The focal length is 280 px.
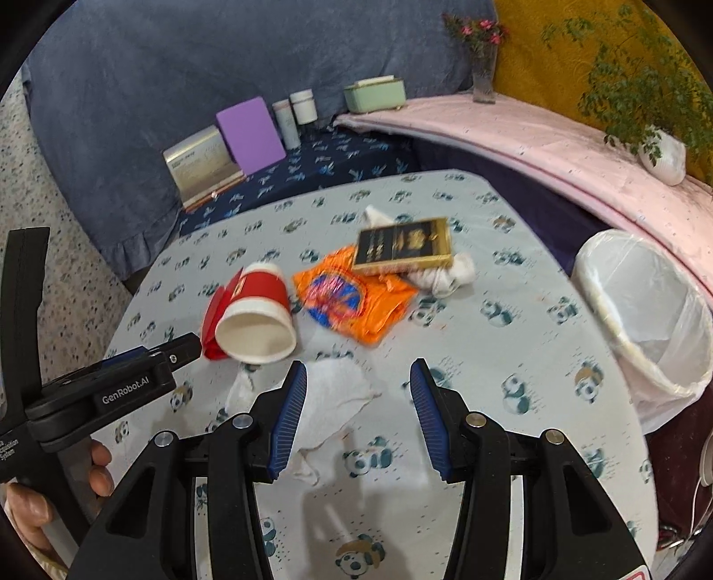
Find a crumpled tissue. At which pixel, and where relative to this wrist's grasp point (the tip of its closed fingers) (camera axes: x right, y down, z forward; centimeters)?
(445, 272), offset (7.7, -6.1, 10.9)

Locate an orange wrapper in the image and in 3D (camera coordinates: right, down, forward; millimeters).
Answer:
(356, 299), at (-2, -1, 263)

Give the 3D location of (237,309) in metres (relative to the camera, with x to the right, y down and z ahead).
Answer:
(-0.097, 0.007, 0.208)

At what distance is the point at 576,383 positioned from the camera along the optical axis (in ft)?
0.545

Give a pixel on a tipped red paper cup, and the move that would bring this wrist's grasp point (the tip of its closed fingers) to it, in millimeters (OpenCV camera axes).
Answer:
(258,312), offset (-80, -26, 81)

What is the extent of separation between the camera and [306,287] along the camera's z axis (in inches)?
11.29

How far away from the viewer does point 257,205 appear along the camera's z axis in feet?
1.978

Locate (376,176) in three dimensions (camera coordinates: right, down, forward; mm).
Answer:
(54, -363, 752)

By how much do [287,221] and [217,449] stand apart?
40.7cm

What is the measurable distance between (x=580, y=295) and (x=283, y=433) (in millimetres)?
304

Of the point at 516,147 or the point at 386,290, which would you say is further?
the point at 516,147

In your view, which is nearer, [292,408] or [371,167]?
[292,408]

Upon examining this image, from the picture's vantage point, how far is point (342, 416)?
20.0cm

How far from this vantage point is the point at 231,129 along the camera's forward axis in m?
0.663

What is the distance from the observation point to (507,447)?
0.062m

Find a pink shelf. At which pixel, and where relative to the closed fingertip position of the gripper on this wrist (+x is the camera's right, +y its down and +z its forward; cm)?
(534,138), offset (41.2, -41.3, 33.7)

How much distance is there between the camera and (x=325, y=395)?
0.696 ft

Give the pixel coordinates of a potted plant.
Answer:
[659, 152]

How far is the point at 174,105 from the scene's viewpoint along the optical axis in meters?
0.572

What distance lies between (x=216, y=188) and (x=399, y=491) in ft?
2.759

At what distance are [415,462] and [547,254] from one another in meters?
0.270

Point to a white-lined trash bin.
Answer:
[646, 312]

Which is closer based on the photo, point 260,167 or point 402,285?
point 402,285
